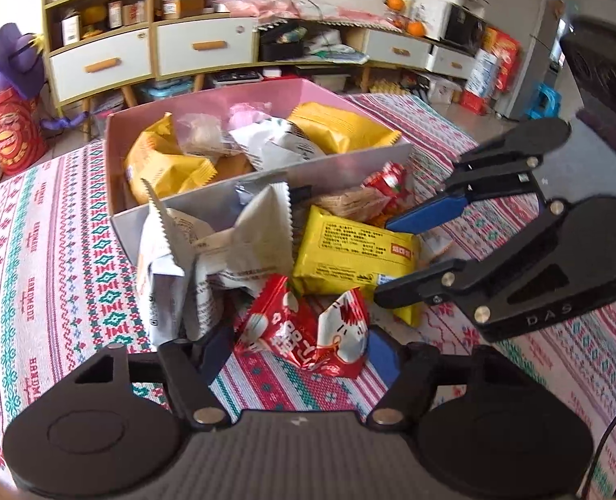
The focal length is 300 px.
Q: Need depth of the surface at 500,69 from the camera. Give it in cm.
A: About 148.5 centimetres from the camera.
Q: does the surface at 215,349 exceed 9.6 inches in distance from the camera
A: no
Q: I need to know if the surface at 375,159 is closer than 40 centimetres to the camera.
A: yes
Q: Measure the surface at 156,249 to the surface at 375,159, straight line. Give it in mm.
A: They're about 190 millimetres apart.
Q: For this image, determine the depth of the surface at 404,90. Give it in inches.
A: Depth: 61.0 inches.
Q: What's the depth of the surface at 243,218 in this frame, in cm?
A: Estimated at 15.2 centimetres.
